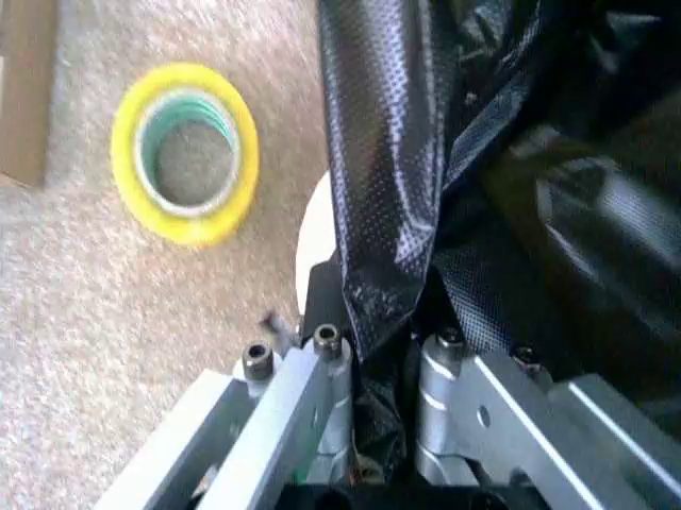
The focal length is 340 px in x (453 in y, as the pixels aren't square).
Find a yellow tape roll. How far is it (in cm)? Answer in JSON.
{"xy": [199, 231], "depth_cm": 32.0}
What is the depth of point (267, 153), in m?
0.37
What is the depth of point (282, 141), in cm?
37.7
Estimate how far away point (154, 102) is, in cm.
31.0
